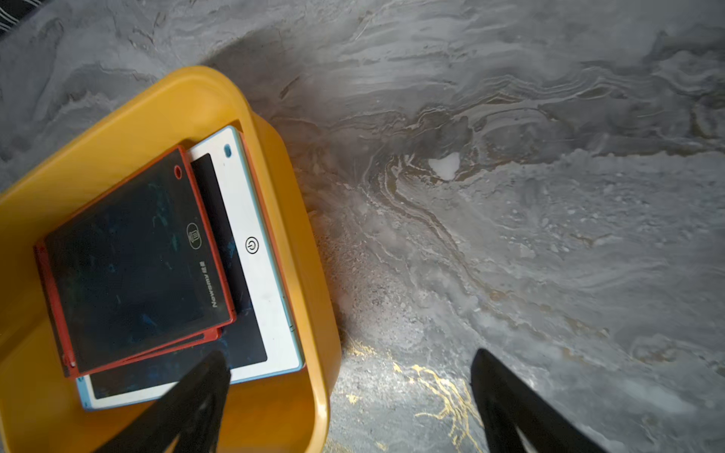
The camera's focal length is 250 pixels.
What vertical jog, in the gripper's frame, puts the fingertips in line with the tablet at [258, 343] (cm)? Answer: down by 7.7 cm
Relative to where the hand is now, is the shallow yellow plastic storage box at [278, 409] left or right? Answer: left
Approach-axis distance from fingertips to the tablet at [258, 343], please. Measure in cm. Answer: 7.3 cm
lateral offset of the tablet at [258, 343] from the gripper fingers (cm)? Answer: left by 7.4 cm
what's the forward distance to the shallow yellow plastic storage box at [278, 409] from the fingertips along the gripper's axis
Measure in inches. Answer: 2.0 in
